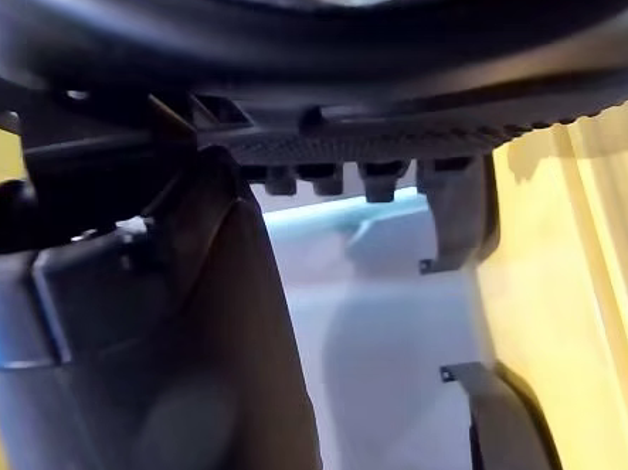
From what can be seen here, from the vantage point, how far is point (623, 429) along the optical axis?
0.125 meters

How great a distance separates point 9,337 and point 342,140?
0.062 metres

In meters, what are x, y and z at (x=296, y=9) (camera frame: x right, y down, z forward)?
(-0.002, -0.029, 0.054)

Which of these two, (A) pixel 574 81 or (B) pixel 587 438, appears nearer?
(A) pixel 574 81

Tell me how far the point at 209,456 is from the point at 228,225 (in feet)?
0.105

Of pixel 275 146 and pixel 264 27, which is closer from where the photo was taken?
pixel 264 27

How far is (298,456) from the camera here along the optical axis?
0.077 metres

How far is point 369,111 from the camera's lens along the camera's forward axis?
0.223 ft

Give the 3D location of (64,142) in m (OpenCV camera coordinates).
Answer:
(-0.036, -0.013, 0.060)

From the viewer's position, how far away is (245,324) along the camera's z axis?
6.4 cm

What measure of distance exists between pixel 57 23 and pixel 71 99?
13 millimetres

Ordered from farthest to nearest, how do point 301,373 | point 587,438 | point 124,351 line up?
1. point 587,438
2. point 301,373
3. point 124,351

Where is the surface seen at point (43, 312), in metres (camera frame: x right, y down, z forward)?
(-0.029, 0.008, 0.046)

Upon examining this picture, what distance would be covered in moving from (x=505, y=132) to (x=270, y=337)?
0.054m

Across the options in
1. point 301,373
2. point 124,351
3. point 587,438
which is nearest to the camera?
point 124,351

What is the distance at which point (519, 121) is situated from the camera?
7.1cm

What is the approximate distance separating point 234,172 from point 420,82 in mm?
33

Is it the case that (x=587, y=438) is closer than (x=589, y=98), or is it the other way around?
(x=589, y=98)

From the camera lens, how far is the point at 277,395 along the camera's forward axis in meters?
0.070

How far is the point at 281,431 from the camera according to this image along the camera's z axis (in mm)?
71

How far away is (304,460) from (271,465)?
0.045ft

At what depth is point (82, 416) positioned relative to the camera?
50 millimetres

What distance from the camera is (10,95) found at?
0.063 meters
